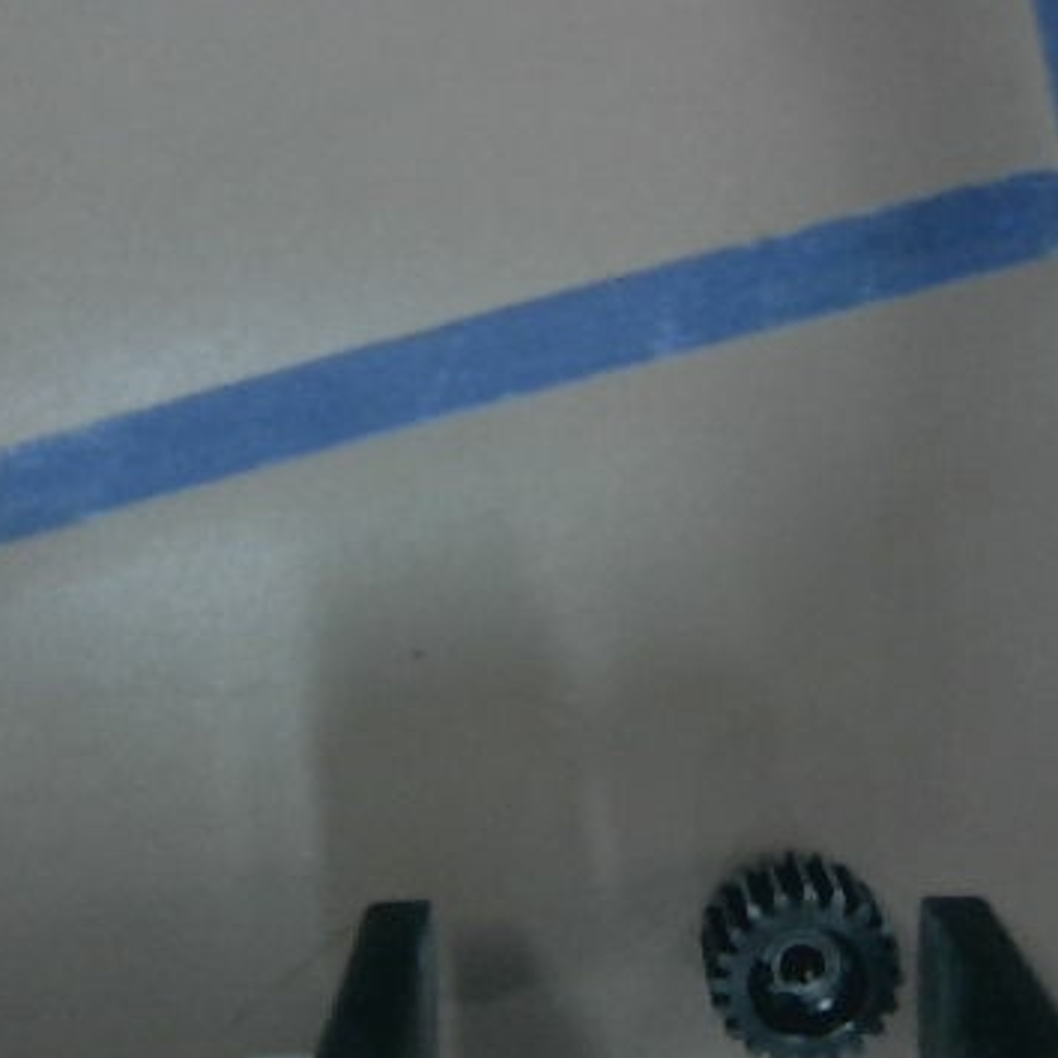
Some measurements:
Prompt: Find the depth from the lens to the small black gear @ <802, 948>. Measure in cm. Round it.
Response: 16 cm

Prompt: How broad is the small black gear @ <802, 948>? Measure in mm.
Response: 22 mm

